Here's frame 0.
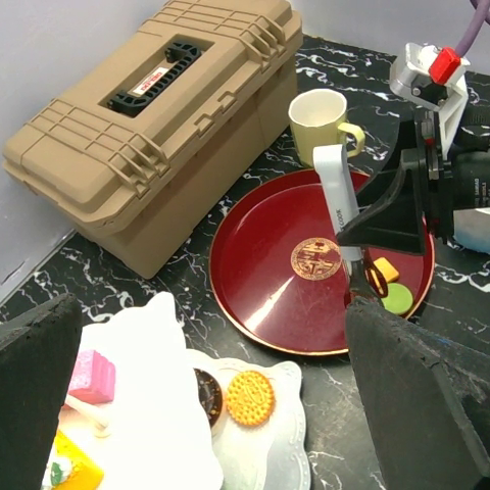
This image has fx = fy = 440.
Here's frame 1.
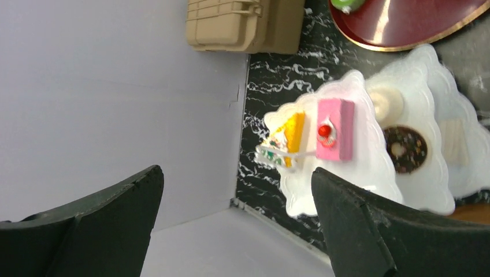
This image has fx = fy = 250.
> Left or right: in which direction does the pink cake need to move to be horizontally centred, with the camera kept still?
left
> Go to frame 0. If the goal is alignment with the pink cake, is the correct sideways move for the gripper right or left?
left
